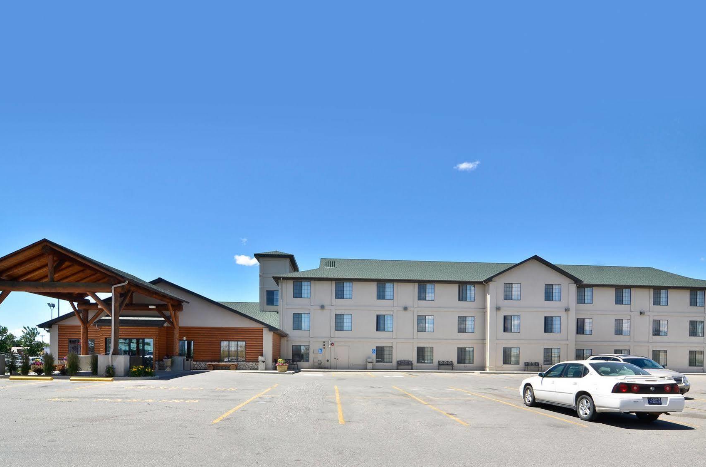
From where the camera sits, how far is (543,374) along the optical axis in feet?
50.1

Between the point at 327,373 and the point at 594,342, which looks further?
the point at 594,342

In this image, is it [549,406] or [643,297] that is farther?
[643,297]

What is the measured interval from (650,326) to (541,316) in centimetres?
1014

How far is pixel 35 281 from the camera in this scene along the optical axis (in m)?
28.2

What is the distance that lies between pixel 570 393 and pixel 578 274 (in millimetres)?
38277

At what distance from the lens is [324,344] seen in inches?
1797

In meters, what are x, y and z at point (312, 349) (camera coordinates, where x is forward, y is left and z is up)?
(45.58, 3.33, -9.64)

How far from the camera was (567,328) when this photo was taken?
1793 inches

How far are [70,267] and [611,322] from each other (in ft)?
137

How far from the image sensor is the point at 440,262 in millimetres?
51445

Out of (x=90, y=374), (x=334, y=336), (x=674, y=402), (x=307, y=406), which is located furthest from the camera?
(x=334, y=336)

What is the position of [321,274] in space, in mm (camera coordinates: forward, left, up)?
(46593, 2681, -3502)

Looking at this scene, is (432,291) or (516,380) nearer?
(516,380)

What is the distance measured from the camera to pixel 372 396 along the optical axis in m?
19.1

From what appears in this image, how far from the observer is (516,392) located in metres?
21.9

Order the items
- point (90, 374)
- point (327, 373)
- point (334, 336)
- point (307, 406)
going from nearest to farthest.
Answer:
point (307, 406)
point (90, 374)
point (327, 373)
point (334, 336)

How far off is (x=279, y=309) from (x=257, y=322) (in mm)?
6124

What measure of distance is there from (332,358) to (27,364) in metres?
24.3

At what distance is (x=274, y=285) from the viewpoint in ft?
183

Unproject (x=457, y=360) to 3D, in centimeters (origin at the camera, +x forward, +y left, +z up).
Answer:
(4601, -891, -1082)

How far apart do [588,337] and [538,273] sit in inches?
290

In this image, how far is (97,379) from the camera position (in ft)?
81.3
